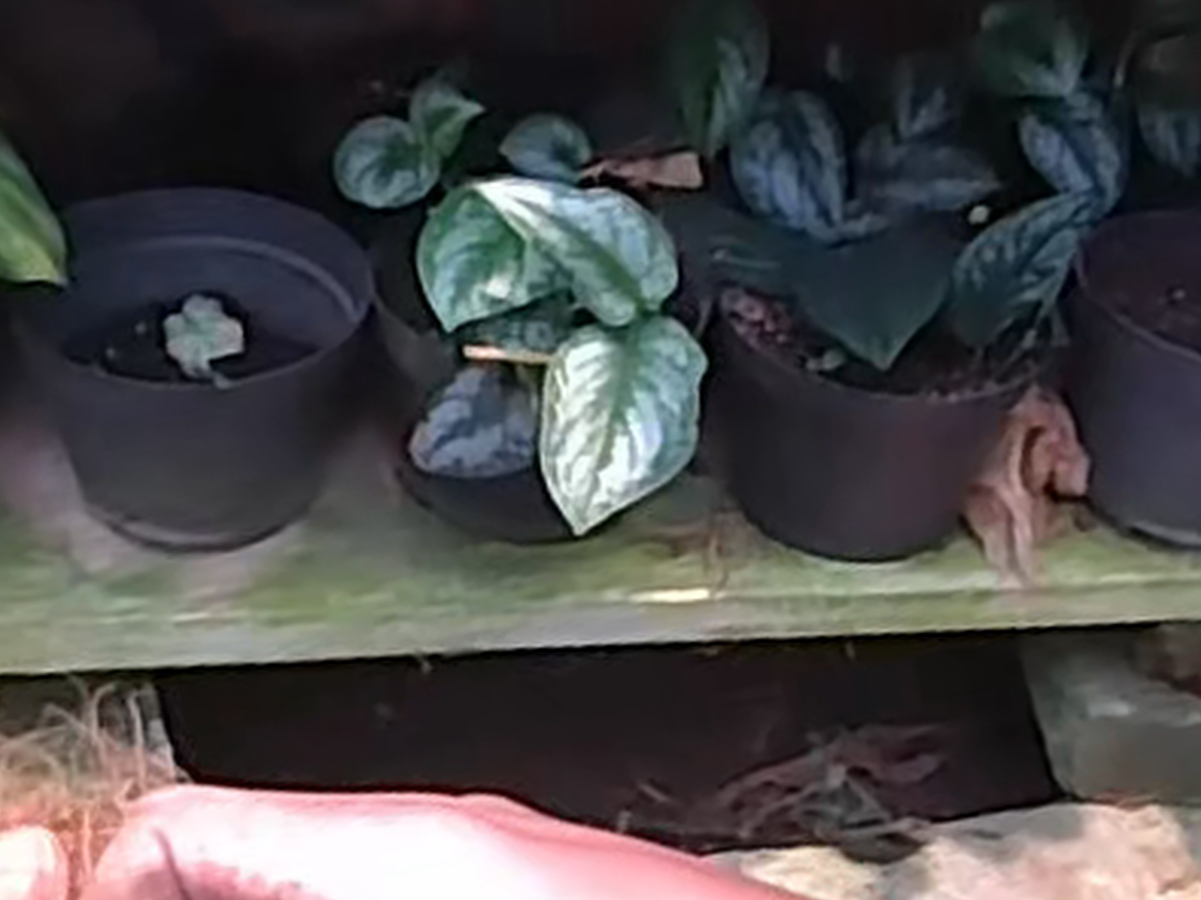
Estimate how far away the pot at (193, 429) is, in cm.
93.4
